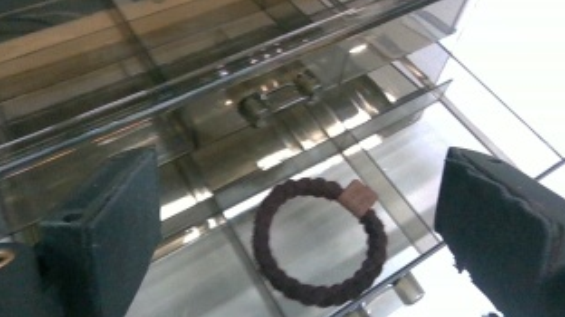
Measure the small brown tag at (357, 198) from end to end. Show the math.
Real size: about 1.4 cm
Endpoints: (346, 187), (368, 209)
Apparent size = sqrt((368 - 346)^2 + (209 - 187)^2) = 31 px
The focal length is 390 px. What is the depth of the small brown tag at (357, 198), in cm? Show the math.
Depth = focal length * real size / apparent size = 390 * 1.4 / 31 = 17.6 cm
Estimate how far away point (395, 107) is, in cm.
22.3
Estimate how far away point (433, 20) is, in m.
0.184
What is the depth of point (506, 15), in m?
0.332
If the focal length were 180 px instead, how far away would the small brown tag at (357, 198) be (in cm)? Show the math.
Depth = focal length * real size / apparent size = 180 * 1.4 / 31 = 8.1 cm
